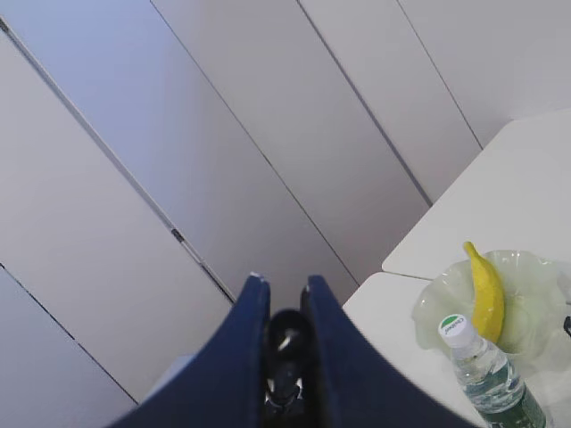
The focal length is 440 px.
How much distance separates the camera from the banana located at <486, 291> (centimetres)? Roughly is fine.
Roughly 67 centimetres.
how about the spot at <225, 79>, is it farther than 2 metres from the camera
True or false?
False
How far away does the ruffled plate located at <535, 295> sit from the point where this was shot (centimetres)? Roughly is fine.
65 centimetres or so.
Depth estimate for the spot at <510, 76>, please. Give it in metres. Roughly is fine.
Roughly 1.14 metres from the viewpoint.
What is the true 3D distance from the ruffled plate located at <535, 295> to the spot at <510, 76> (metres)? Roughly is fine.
It's about 0.70 metres.
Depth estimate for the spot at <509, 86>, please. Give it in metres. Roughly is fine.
I'd estimate 1.16 metres.
